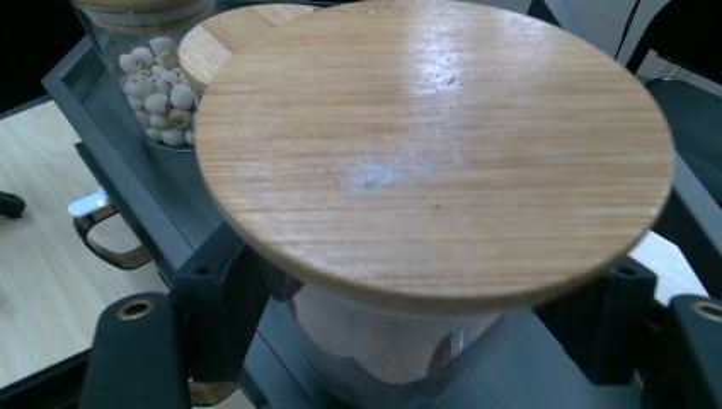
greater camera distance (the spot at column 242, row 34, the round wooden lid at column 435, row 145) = the spot at column 242, row 34
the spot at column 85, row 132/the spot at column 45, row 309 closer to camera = the spot at column 85, row 132
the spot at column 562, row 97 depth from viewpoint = 0.059m
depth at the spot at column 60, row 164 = 0.362m
